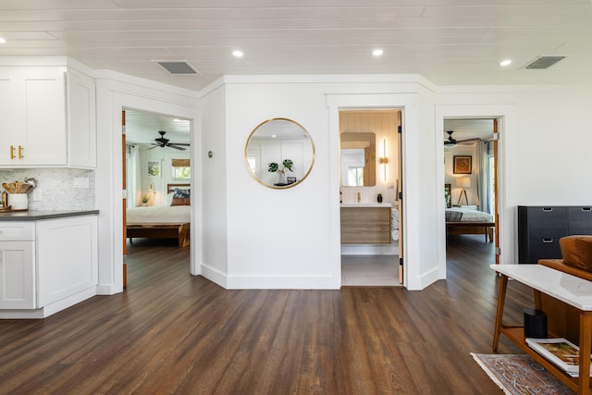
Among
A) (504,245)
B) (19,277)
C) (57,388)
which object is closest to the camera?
(57,388)

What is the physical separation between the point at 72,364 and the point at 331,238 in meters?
2.47

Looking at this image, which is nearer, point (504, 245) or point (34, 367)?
point (34, 367)

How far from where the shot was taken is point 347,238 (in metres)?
4.96

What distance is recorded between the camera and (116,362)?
1.99 m

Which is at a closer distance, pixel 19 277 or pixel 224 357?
pixel 224 357

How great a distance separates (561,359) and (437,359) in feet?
2.15

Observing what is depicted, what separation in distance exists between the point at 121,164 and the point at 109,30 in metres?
1.48

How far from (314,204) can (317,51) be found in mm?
1592

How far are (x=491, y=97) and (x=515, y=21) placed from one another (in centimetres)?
170

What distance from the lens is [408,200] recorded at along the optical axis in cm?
349

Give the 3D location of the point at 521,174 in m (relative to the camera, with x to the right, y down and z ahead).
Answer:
(2.92, -0.30, 3.91)

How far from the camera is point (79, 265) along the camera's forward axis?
120 inches

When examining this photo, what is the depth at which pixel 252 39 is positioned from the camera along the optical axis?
104 inches

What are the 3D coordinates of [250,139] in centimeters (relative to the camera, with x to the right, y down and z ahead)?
(-52, -67, 346)

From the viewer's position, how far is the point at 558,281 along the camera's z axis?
65.4 inches

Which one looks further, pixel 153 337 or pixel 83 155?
pixel 83 155

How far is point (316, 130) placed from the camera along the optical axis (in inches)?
137

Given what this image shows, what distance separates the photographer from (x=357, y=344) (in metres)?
2.19

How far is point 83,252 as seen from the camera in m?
3.11

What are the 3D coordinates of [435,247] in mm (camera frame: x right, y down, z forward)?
(1740, 624, 3777)

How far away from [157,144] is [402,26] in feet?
23.1

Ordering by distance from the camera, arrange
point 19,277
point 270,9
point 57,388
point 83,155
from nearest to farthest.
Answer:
point 57,388, point 270,9, point 19,277, point 83,155
